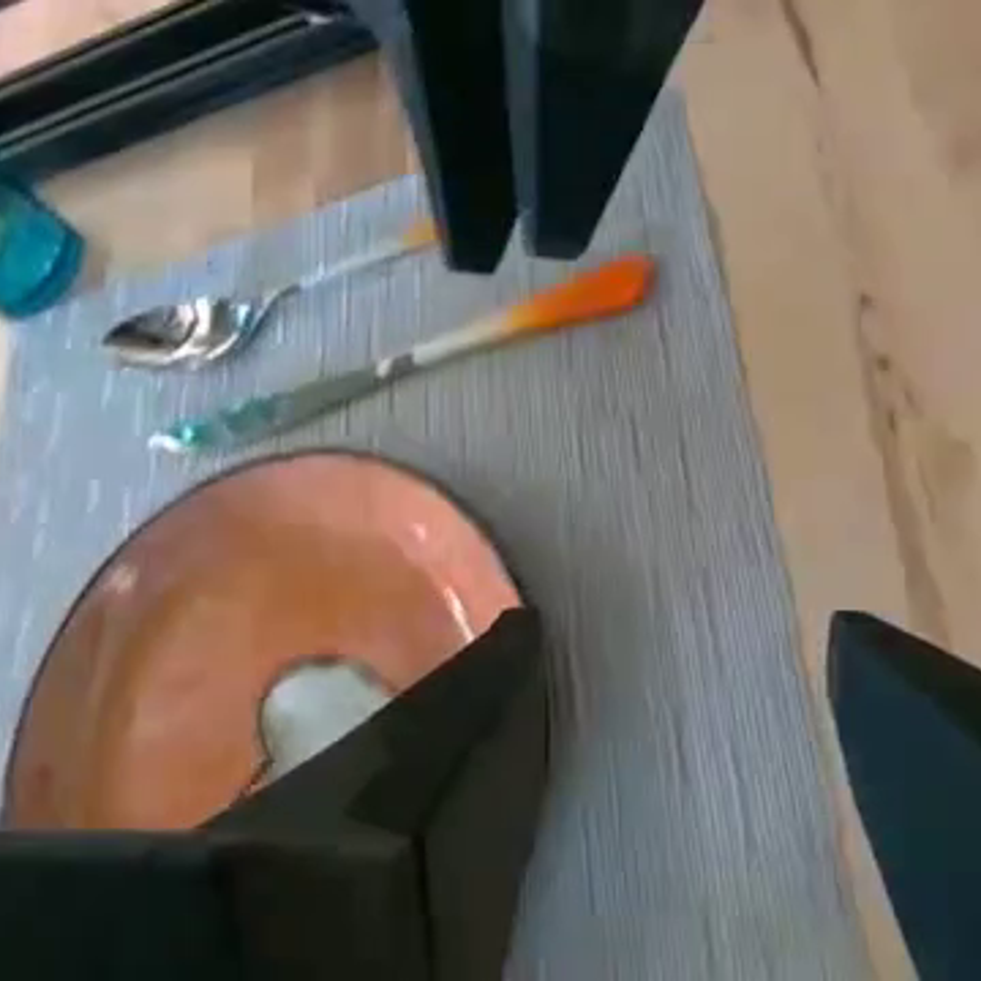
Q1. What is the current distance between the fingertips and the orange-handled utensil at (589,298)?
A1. Approximately 10.1 in.

